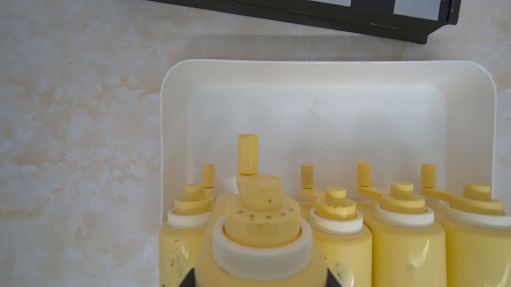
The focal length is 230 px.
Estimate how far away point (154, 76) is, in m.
0.226
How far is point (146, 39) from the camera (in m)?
0.225
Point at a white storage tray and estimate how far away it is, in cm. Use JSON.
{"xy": [330, 114], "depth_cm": 22.0}
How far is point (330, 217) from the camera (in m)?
0.146
